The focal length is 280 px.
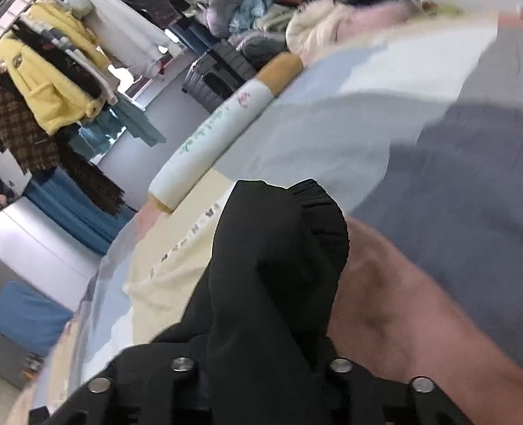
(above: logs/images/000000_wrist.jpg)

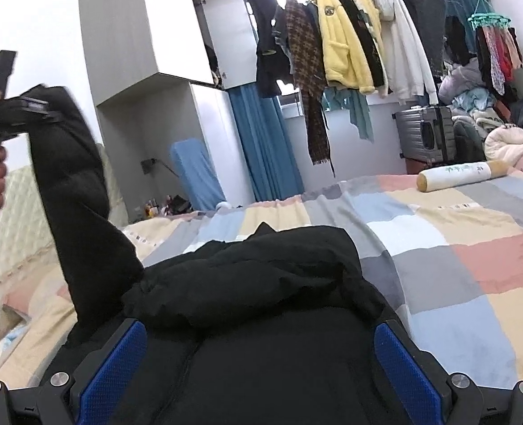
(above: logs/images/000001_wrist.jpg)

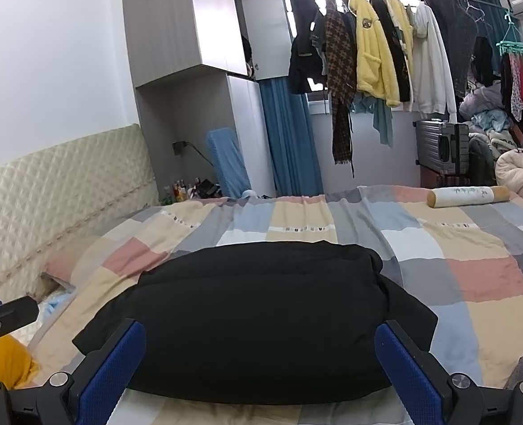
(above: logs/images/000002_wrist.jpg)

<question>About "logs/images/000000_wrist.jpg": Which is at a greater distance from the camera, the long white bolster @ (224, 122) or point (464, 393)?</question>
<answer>The long white bolster @ (224, 122)</answer>
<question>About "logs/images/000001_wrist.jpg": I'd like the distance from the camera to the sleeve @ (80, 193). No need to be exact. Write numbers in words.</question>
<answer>Thirty-three centimetres</answer>
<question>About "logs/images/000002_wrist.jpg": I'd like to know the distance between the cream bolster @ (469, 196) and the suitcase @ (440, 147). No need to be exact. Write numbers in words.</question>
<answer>One hundred four centimetres</answer>
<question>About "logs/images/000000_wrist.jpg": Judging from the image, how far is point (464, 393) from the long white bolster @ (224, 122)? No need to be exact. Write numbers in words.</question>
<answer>Fifty-two centimetres</answer>
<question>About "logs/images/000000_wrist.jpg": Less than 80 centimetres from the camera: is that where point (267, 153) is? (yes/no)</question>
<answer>Yes</answer>
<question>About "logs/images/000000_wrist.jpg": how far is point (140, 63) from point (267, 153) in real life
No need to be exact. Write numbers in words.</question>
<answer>One hundred five centimetres</answer>
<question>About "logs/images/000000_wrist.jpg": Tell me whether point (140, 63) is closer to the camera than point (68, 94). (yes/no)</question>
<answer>No</answer>
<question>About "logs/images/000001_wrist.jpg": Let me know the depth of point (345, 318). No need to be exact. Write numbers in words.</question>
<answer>Thirty-two centimetres</answer>
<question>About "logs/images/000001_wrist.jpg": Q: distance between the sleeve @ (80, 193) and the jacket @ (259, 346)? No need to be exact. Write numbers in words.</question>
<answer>Thirty-two centimetres</answer>
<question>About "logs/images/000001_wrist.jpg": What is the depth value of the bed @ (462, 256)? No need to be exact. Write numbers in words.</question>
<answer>Forty-two centimetres</answer>
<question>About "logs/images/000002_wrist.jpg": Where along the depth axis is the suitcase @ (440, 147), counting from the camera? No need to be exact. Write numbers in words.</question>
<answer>One hundred sixty-five centimetres</answer>
